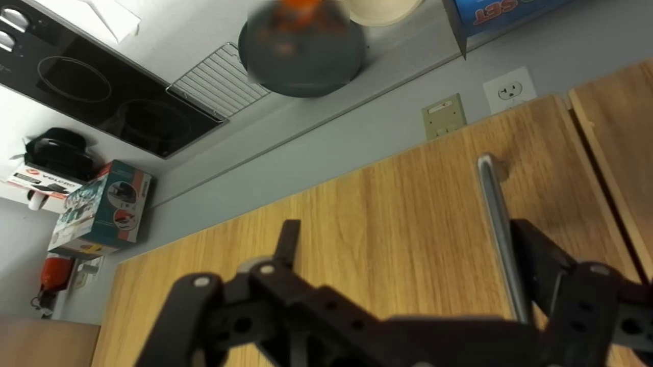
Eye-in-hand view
Prompt: Give a pixel on a red extinguisher, and its distance along the optical axis in m.
Response: 55,272, 1.368 metres

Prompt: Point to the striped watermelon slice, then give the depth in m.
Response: I don't see a striped watermelon slice.

Prompt: Please report the distance between the lens and the spot at pixel 139,114. Use m.
Response: Approximately 0.982 metres.

Prompt: What's the distance to the spot at pixel 438,107 from the camera position (m)?
Response: Approximately 0.670 metres.

Prompt: Is there a teal carton in this image? Write 1 for yes and 0 for no.
Response: 1

Prompt: Camera-to-white outlet range (m)?
Response: Approximately 0.591 metres.

Prompt: Give the pixel coordinates of the black cooktop.
Response: 102,86

